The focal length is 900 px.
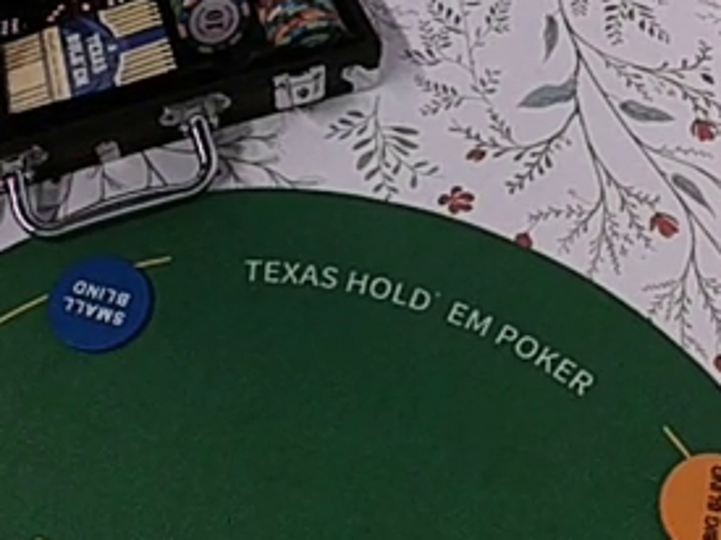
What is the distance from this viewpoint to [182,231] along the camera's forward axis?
0.421 meters

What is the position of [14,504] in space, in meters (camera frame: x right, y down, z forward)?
(-0.146, 0.098, 0.347)

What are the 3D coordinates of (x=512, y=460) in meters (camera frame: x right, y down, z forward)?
(0.062, 0.079, 0.362)

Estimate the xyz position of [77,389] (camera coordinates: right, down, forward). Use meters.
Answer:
(-0.124, 0.052, 0.376)

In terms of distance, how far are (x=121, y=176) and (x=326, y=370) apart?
0.487ft

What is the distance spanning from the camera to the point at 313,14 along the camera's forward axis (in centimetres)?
44.0

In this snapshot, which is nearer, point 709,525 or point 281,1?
point 709,525

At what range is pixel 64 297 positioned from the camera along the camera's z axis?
0.397 meters

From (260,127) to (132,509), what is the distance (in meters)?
0.206

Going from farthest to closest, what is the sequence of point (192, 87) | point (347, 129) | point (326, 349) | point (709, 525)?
point (347, 129), point (192, 87), point (326, 349), point (709, 525)

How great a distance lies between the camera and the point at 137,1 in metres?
0.467

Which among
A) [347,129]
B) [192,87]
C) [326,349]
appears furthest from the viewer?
[347,129]

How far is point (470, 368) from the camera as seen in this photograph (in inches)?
15.16

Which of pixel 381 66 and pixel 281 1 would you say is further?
pixel 381 66

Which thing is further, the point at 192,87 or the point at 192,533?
the point at 192,87

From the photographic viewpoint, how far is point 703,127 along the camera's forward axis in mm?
463

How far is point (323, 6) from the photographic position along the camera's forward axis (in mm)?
446

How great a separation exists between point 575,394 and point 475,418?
0.045 m

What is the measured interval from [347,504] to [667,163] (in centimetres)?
24.5

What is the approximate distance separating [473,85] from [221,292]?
0.181 m

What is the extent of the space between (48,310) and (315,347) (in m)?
0.124

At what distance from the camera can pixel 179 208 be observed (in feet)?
1.402

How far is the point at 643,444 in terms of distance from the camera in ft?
1.197
